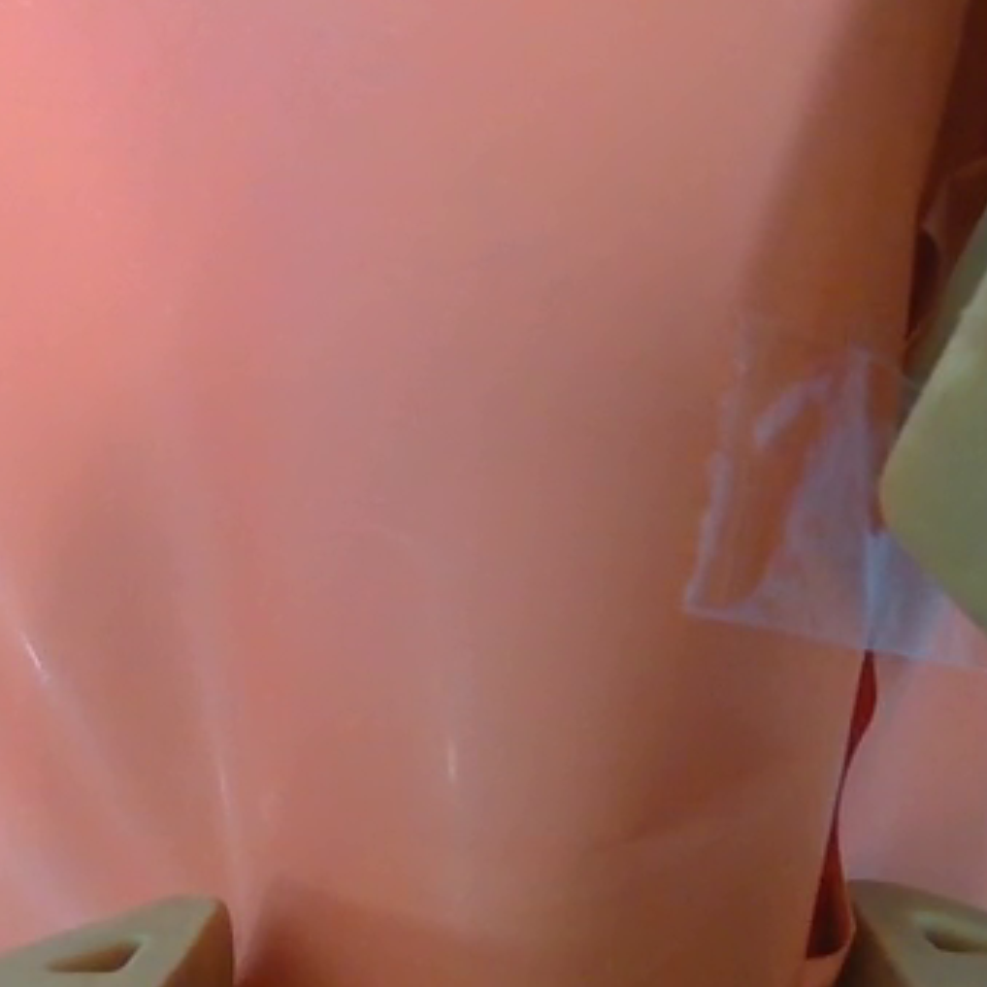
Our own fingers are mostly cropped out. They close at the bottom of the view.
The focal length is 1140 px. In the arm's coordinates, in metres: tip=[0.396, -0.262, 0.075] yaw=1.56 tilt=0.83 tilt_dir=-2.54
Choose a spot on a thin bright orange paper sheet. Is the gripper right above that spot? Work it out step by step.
Thin bright orange paper sheet: at (321, 417)
Going straight down, the gripper lands at: (522, 939)
Offset right in the image ≈ -0.015 m
Offset up in the image ≈ 0.044 m
Image right, in the arm's axes = (cos(yaw), sin(yaw)) = (cos(1.56), sin(1.56)) = (0.011, 1.000)
Image up, in the arm's axes = (-sin(yaw), cos(yaw)) = (-1.000, 0.011)
Move = offset right · image right + offset up · image up = -0.015 · (0.011, 1.000) + 0.044 · (-1.000, 0.011) = (-0.044, -0.015) m
Goal = tip + move = (0.396, -0.262) + (-0.044, -0.015) = (0.352, -0.277) m
Distance to move = √((-0.044)² + (-0.015)²) = 0.046 m
Lined up (within 0.02 m)? 0.046 ≥ 0.02, so no
